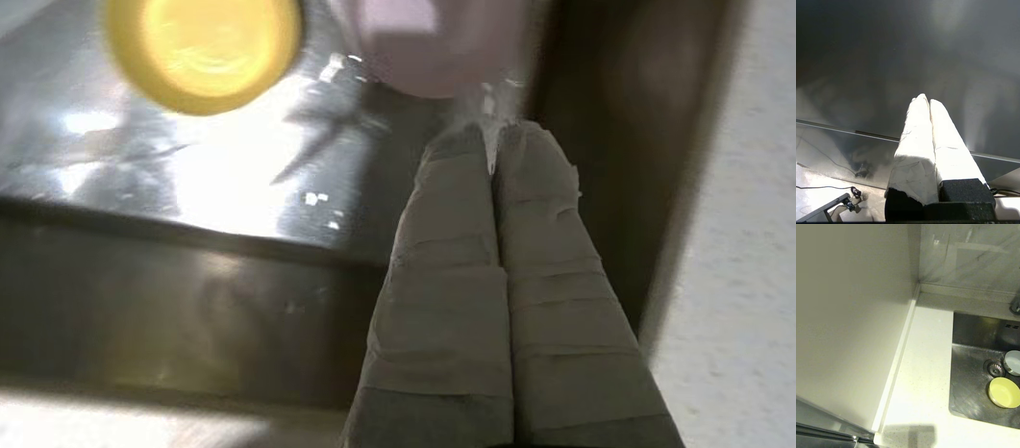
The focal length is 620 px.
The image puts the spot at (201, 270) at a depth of 17 in.
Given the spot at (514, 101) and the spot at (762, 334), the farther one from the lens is the spot at (514, 101).
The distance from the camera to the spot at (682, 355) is 11 in.
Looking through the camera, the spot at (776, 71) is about 11 in away.
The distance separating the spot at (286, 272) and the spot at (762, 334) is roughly 12 in.
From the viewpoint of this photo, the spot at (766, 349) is 12 in away.
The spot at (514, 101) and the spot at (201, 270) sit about 10 in from each other.
